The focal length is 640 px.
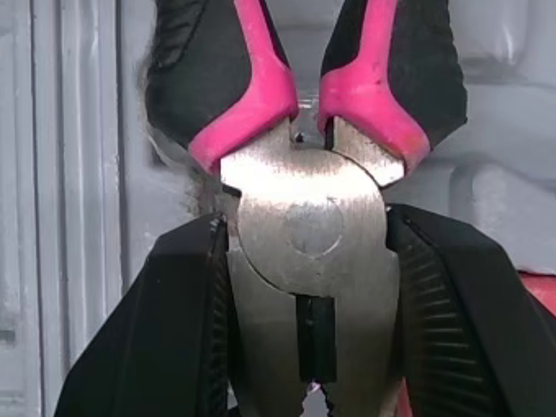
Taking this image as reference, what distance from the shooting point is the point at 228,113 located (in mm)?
86

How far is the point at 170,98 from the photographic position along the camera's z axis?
0.088 meters

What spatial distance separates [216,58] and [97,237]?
0.056 m

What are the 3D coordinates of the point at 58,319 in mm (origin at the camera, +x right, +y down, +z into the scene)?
(-44, 22, 127)

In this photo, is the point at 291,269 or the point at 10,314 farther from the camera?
the point at 10,314

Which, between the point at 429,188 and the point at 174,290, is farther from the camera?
the point at 429,188

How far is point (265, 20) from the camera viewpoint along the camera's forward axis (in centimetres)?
8.9

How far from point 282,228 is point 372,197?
0.042ft

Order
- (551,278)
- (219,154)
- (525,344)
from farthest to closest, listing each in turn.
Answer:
(551,278)
(219,154)
(525,344)

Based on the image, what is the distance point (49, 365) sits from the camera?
0.130 m

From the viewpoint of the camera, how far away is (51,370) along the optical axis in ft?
0.425

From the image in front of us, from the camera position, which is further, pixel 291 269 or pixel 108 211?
pixel 108 211

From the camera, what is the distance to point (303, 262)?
0.088 meters

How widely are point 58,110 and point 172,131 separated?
45 mm

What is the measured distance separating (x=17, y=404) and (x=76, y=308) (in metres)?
0.026

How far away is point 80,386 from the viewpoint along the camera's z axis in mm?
65

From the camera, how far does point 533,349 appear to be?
66 mm

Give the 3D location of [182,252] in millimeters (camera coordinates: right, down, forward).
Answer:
(-12, 5, 79)

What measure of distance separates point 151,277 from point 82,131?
60 millimetres

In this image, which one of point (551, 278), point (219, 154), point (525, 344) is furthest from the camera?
point (551, 278)

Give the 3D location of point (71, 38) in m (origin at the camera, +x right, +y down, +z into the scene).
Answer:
(-0.041, -0.034, 0.122)

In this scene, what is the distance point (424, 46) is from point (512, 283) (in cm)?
3.5

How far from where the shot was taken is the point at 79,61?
0.123 metres
